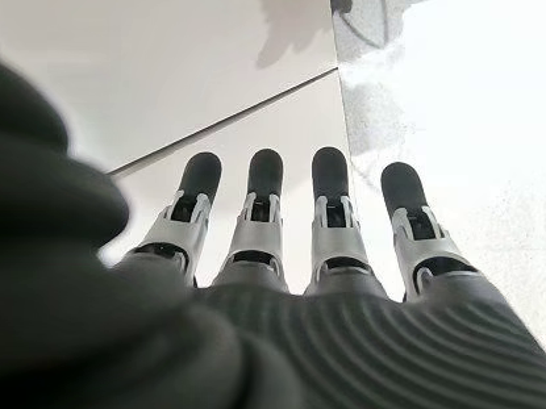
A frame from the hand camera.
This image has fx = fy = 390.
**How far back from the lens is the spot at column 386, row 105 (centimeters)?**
56.8 centimeters

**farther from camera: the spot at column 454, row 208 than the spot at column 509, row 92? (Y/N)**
Y

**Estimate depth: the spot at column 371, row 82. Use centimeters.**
56.1 centimeters

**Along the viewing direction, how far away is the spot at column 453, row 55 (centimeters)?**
51.2 centimeters

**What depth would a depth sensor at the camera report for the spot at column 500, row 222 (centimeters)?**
58.0 centimeters

